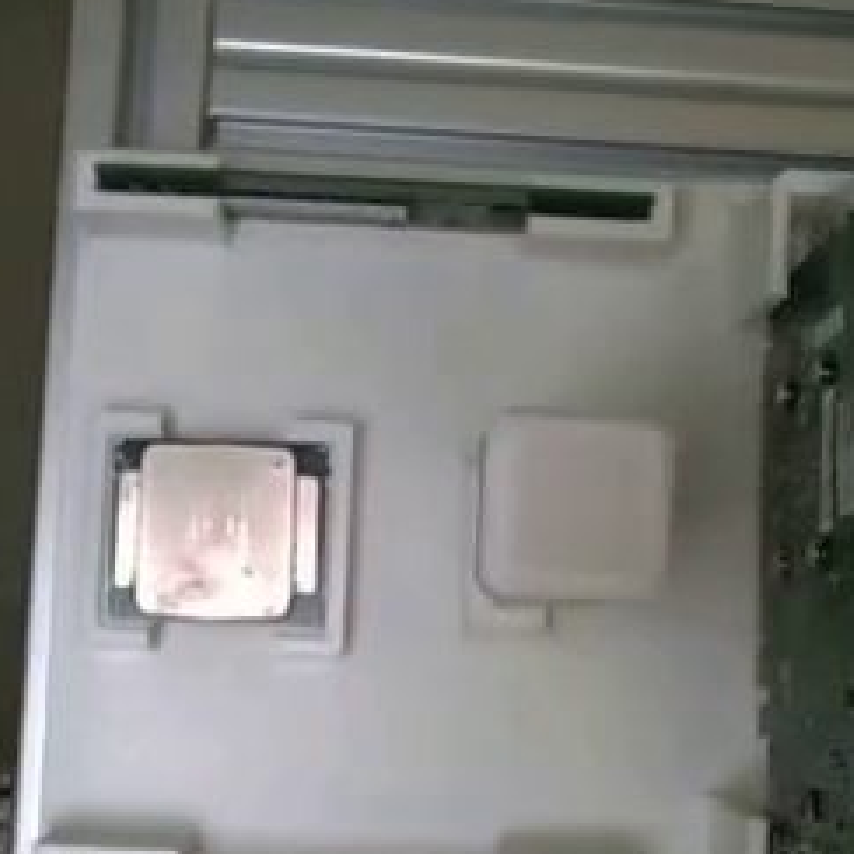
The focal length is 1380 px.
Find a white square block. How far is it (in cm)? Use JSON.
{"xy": [572, 509], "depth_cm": 20.6}
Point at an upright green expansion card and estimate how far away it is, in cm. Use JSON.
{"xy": [841, 544], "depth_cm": 28.9}
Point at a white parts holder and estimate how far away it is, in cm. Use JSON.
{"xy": [404, 719], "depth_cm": 34.4}
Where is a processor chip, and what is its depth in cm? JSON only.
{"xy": [222, 537], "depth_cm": 33.4}
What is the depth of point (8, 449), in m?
1.20
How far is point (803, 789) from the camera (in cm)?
29.9
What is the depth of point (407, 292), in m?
0.35
